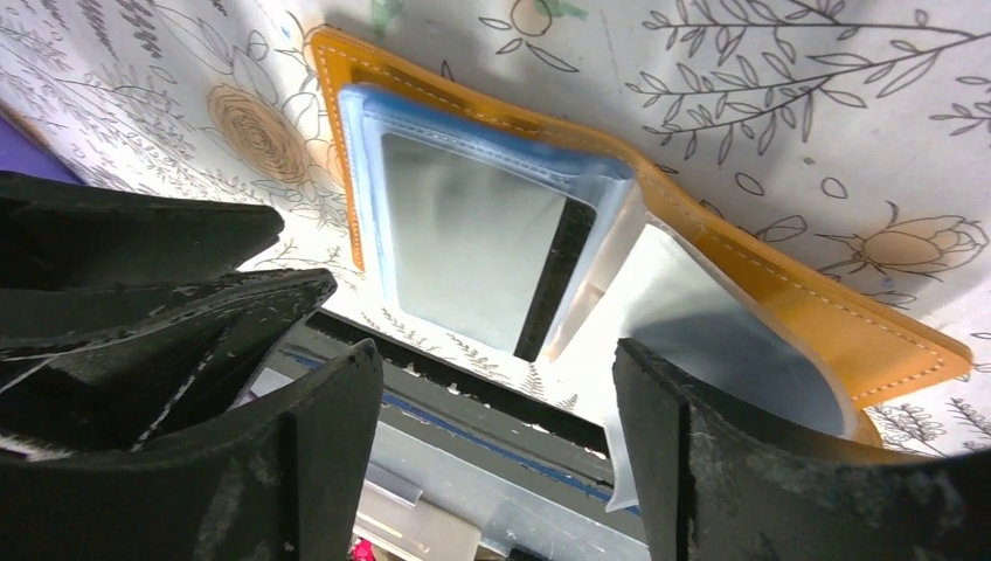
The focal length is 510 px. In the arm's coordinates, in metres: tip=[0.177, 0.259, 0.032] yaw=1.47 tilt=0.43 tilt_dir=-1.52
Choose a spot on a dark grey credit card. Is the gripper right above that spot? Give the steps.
Dark grey credit card: pixel (468, 240)
Going straight down, the gripper lands at: (516, 311)
Error right in the picture ≈ -0.015 m
Error up in the picture ≈ 0.028 m
Picture right, in the arm's axes = (cos(yaw), sin(yaw)) = (cos(1.47), sin(1.47)) = (0.101, 0.995)
Picture up, in the arm's axes = (-sin(yaw), cos(yaw)) = (-0.995, 0.101)
Move = error right × picture right + error up × picture up = -0.015 × (0.101, 0.995) + 0.028 × (-0.995, 0.101) = (-0.029, -0.012) m
New position = tip + move = (0.177, 0.259) + (-0.029, -0.012) = (0.148, 0.247) m
Distance to move = √((-0.029)² + (-0.012)²) = 0.031 m
Lined up (within 0.02 m)? 0.031 ≥ 0.02, so no
